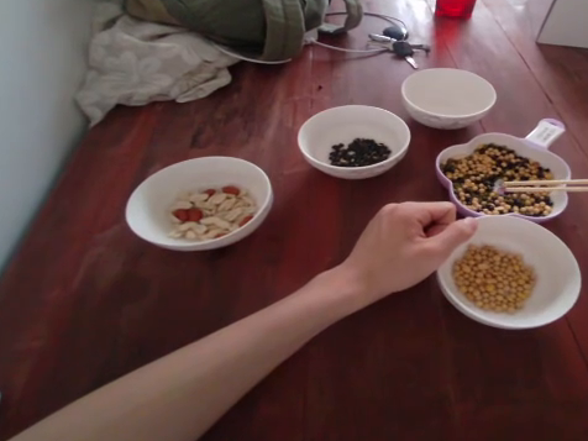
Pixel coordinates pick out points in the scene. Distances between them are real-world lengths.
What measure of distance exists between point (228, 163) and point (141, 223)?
101 mm

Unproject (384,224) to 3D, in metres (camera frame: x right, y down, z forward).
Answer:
(0.075, 0.005, 0.334)

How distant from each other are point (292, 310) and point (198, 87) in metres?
0.407

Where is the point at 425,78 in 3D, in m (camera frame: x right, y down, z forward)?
(0.154, -0.228, 0.429)

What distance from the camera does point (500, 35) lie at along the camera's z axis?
1.799 ft

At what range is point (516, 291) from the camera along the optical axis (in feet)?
1.106

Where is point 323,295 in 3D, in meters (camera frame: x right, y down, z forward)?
(0.025, 0.072, 0.320)

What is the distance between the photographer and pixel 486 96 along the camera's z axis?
406 millimetres

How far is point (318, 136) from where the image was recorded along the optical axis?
437 millimetres

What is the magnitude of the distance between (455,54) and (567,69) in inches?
7.25

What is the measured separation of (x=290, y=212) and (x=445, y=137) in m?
0.224

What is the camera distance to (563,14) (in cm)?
44.6

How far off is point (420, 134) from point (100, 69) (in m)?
0.420

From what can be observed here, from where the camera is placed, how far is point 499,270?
348 millimetres

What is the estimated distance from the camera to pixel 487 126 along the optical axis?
0.450 m

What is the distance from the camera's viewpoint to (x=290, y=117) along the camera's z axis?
0.507 meters

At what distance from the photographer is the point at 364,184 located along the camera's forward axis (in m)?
0.439
